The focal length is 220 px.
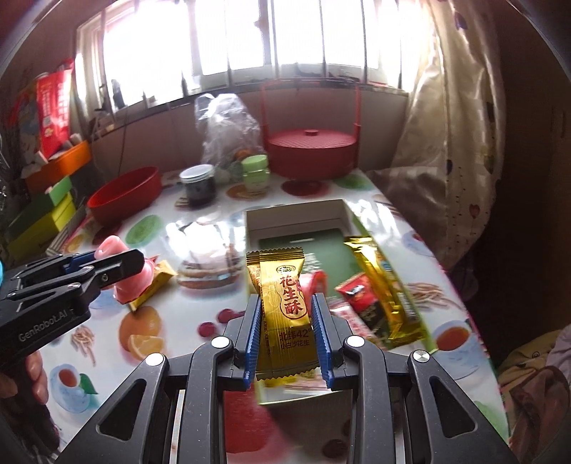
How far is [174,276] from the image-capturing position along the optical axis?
26.6 cm

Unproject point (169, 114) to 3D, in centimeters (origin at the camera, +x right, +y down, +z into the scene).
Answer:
(-35.0, -39.0, 51.5)

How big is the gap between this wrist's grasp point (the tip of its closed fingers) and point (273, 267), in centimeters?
2.4

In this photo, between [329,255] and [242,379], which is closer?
[242,379]

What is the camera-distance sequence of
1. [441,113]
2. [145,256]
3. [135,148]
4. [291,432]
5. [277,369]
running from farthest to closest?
[135,148], [441,113], [145,256], [291,432], [277,369]

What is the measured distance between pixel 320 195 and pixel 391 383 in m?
0.37

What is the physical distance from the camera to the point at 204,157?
0.45 m

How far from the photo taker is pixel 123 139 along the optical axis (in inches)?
20.54

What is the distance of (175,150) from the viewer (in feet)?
1.91

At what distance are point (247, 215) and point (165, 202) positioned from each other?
255 millimetres

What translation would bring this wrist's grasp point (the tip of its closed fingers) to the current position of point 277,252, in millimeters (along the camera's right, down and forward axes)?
(-6, -30, 18)

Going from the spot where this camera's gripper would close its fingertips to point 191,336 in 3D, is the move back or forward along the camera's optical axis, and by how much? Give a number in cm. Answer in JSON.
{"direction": "forward", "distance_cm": 7.2}

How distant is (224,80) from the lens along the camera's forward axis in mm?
502

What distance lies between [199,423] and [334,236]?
28.2 centimetres

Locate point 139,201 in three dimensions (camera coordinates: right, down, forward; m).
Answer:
(-0.326, -0.092, 0.410)

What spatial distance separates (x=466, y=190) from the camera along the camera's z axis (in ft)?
1.45

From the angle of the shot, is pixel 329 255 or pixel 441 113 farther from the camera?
pixel 441 113

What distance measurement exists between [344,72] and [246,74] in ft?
0.99

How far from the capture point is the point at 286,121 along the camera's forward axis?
56.6cm

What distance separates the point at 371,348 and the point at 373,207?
1.074ft

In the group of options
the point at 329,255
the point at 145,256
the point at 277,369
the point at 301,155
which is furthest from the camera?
the point at 301,155

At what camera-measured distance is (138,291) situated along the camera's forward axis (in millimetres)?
133

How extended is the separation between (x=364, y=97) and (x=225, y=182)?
19.90 inches

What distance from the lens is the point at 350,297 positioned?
0.21 m

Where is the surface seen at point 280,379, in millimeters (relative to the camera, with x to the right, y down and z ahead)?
(-4, 110, 153)

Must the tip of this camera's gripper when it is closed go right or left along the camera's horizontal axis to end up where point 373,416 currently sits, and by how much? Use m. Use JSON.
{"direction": "right", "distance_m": 0.023}

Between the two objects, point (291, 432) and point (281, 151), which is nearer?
point (291, 432)
